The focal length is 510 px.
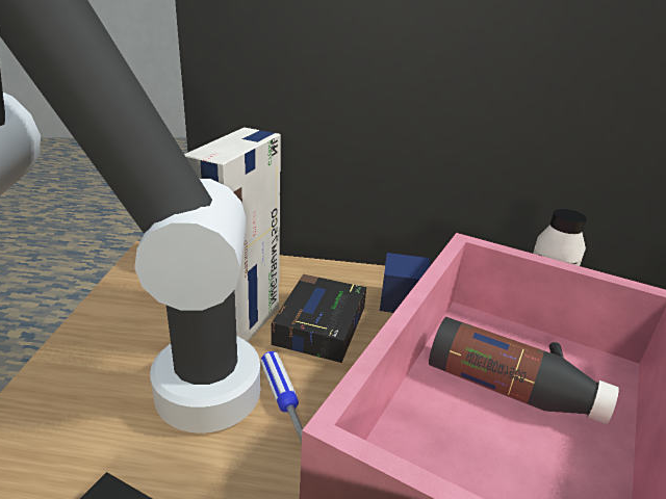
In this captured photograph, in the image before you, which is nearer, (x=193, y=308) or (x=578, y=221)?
(x=193, y=308)

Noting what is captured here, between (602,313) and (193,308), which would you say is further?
(602,313)

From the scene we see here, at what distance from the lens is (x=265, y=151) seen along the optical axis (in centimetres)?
41.6

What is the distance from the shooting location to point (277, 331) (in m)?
0.462

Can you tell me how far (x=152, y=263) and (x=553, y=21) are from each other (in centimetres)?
62.2

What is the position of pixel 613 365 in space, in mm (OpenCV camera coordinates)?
(252, 105, 478)

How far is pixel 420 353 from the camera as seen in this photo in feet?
1.552

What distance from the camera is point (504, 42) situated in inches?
27.48

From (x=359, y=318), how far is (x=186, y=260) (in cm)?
24.1

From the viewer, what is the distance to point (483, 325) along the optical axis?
51.6cm

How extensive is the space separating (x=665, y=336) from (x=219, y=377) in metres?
0.350

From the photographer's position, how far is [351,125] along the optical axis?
770mm

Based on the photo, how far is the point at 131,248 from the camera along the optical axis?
23.97 inches

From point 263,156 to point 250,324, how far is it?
157 mm

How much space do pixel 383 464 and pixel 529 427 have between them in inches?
6.97

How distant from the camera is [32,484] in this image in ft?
1.092

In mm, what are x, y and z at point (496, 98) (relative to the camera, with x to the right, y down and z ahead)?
(229, -213, 734)

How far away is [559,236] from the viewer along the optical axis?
518mm

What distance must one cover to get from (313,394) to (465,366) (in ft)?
0.415

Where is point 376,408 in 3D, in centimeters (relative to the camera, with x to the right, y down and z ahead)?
(3.2, 11.8, 38.3)
